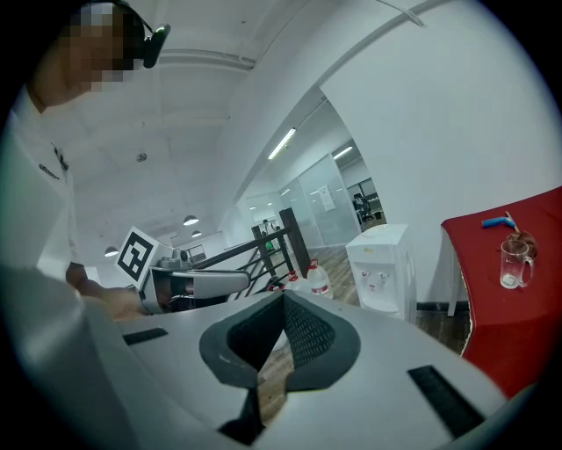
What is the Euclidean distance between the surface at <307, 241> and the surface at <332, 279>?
Around 239.4 cm, point to point.
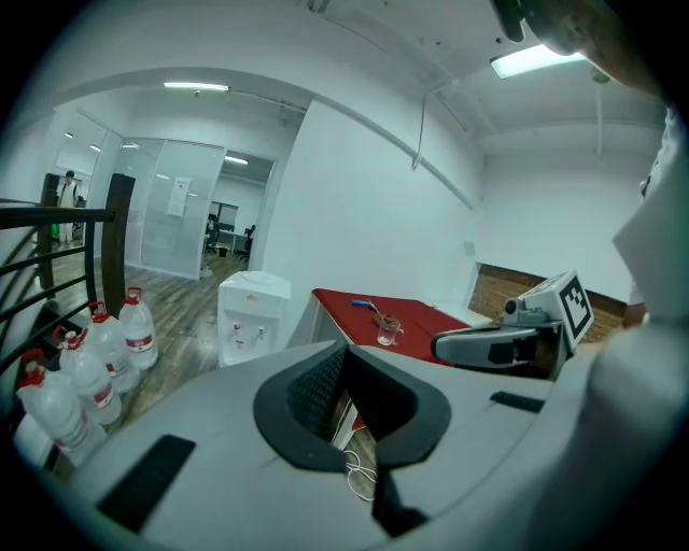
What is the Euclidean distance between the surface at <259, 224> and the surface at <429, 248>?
Around 268.3 cm, point to point.
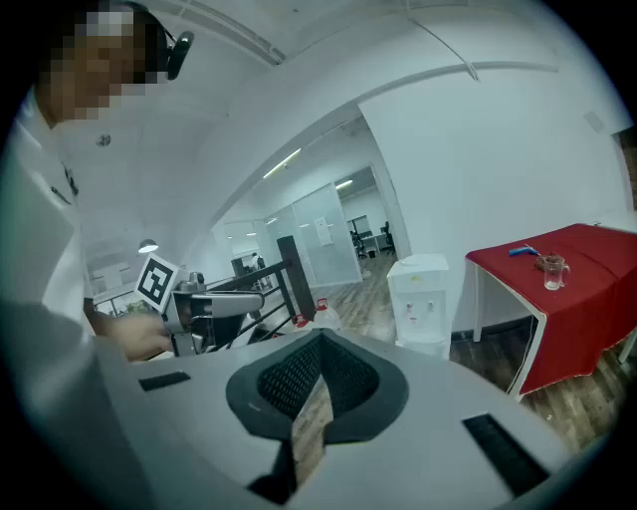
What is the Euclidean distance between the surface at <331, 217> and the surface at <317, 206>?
Around 46.6 cm, point to point.
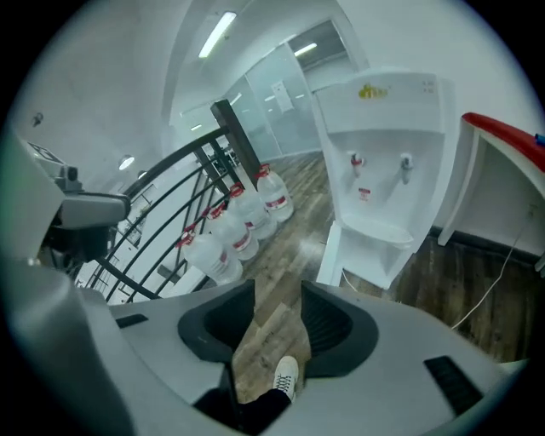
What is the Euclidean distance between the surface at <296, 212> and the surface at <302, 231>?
Around 28.3 cm, point to point.
